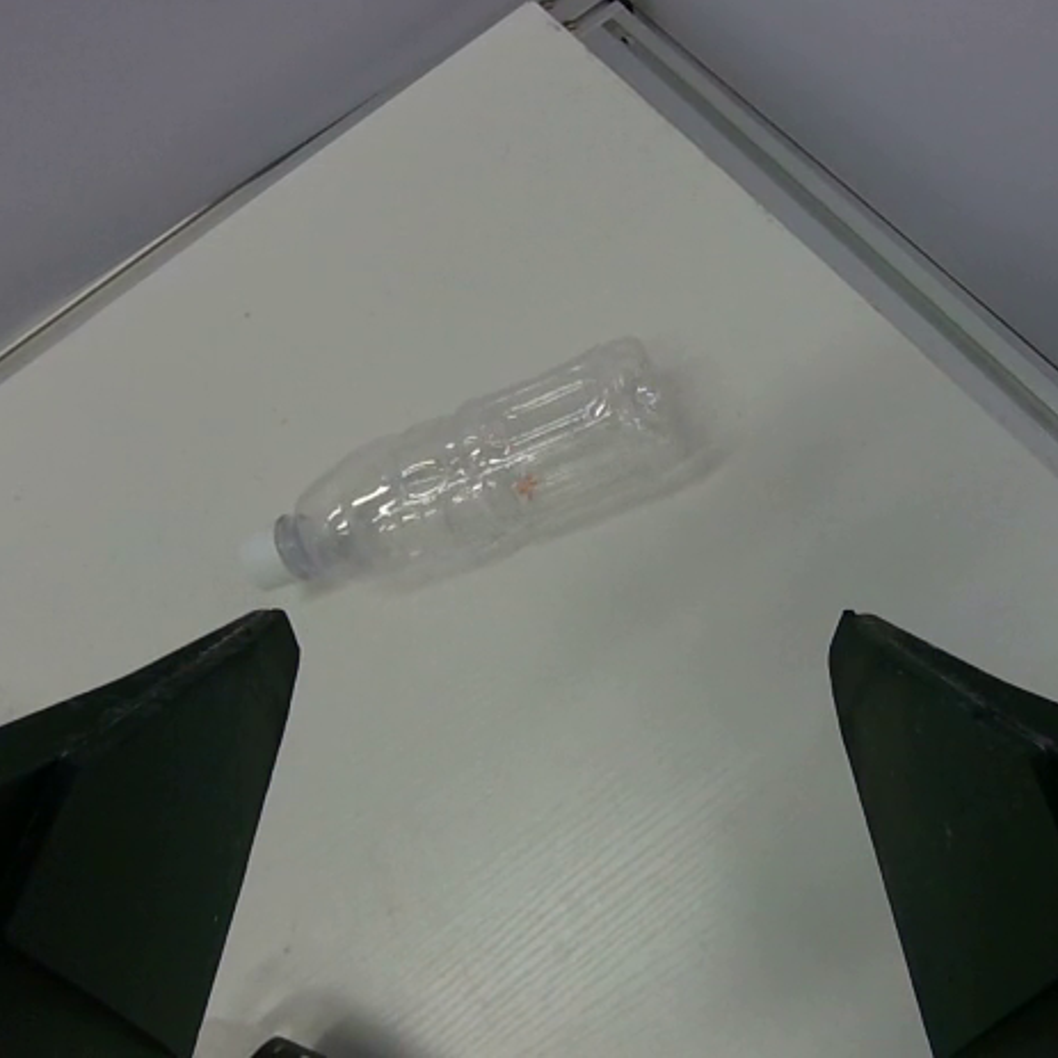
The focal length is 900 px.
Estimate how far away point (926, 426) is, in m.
0.396
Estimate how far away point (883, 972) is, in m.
0.325
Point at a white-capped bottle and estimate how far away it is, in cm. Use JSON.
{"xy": [576, 442], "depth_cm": 44.2}
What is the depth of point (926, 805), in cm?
10.9
